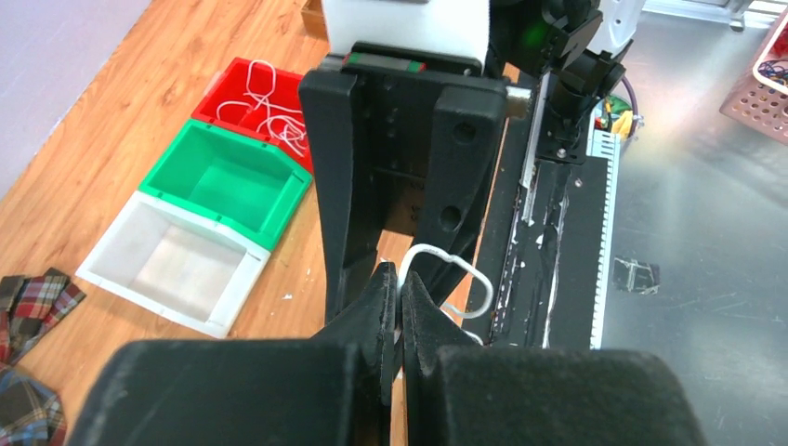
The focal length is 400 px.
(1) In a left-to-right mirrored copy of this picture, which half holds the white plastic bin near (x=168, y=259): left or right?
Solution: right
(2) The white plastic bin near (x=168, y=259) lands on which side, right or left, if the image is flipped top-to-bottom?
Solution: left
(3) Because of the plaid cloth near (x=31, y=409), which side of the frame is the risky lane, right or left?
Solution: left
